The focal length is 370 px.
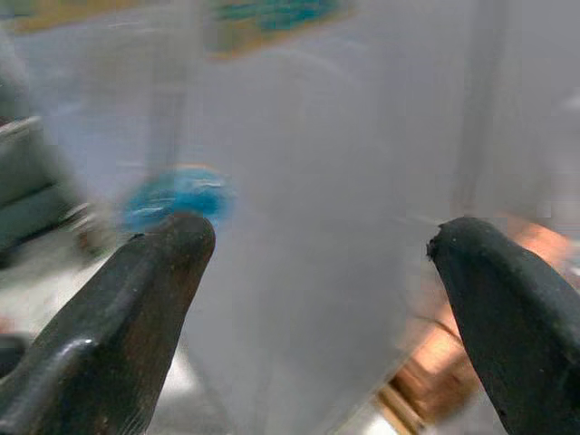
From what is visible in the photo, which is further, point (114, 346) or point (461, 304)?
point (461, 304)

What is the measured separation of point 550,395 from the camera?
6.1cm

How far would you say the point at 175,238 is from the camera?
81mm

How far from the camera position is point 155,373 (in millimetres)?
72

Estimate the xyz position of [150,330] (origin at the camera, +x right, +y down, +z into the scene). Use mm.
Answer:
(-26, 22, 69)

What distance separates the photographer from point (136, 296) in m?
0.063

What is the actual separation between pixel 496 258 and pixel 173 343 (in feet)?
0.238

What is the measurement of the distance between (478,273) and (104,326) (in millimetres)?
74

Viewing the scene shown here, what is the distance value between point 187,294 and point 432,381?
667mm

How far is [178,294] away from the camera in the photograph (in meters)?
0.081

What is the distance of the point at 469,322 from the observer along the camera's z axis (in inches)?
3.34

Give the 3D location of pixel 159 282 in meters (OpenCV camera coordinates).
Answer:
(-0.025, 0.013, 0.070)

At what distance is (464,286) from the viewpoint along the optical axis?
0.085m

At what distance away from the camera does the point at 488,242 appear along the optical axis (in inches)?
3.18

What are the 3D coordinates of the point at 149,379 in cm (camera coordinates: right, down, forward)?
(-2.7, 3.2, 7.0)

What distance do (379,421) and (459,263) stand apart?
807 millimetres

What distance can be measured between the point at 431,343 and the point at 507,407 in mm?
653

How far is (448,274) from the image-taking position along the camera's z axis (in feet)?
0.302

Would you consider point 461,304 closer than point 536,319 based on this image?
No
